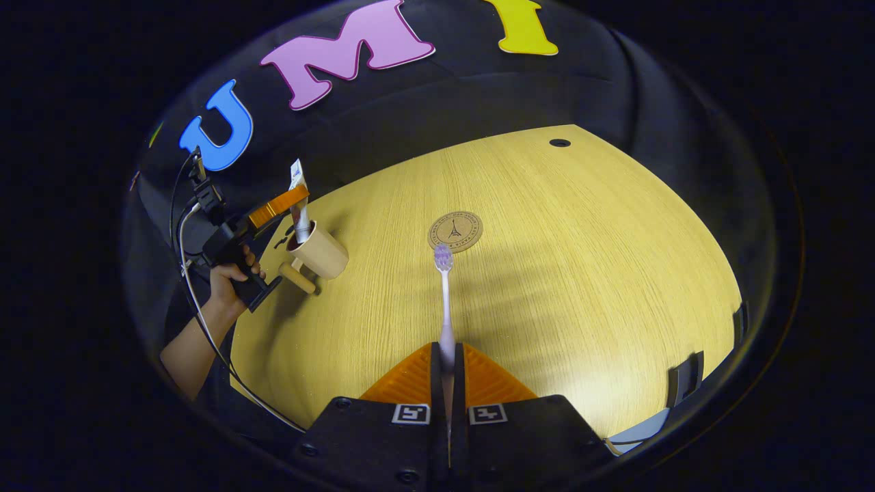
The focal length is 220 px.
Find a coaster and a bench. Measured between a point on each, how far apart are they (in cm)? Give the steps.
Coaster: at (455, 231), depth ≈ 35.0 cm
Bench: at (588, 273), depth ≈ 22.4 cm
Difference in the image plane ≈ 17.1 cm
Depth difference = 35.0 - 22.4 = 12.6 cm
Straight-line distance = sqrt(difference in the image plane^2 + depth difference^2) = sqrt(17.1^2 + 12.6^2) = 21.2 cm
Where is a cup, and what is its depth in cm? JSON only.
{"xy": [320, 251], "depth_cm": 33.7}
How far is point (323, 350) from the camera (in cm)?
28.2
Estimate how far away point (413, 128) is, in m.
0.485
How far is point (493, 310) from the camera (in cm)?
24.4
